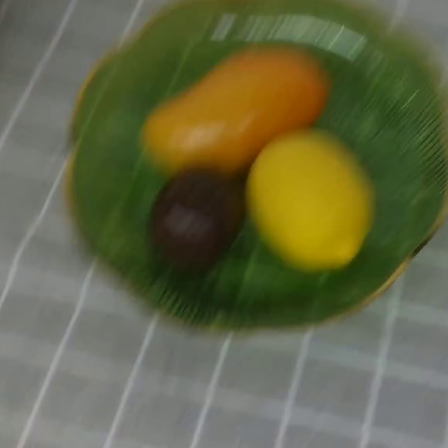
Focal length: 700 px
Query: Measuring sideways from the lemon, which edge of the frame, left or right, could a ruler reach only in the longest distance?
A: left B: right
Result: A
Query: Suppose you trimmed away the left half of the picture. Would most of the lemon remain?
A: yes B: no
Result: A
